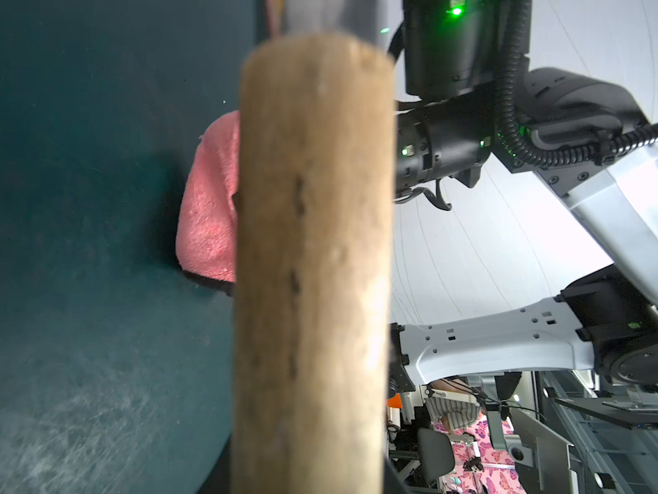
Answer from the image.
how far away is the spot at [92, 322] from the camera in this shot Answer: 151 mm
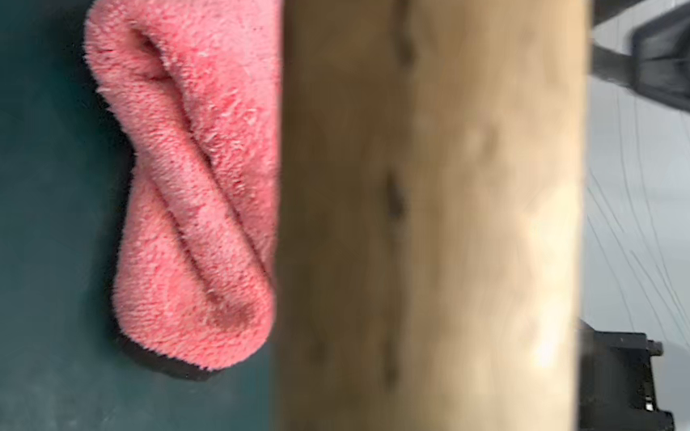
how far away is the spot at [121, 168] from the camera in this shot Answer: 214 mm
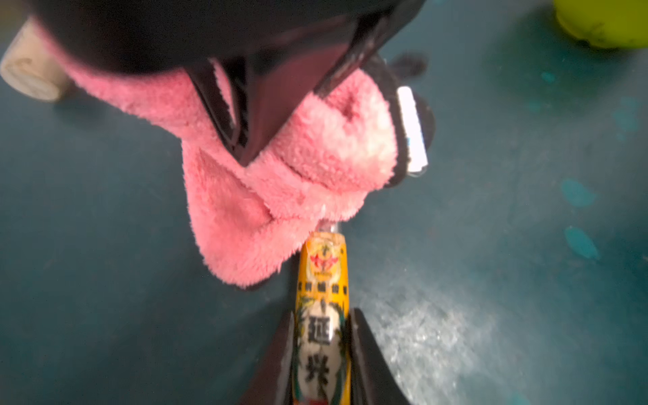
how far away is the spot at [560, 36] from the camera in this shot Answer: 174 mm
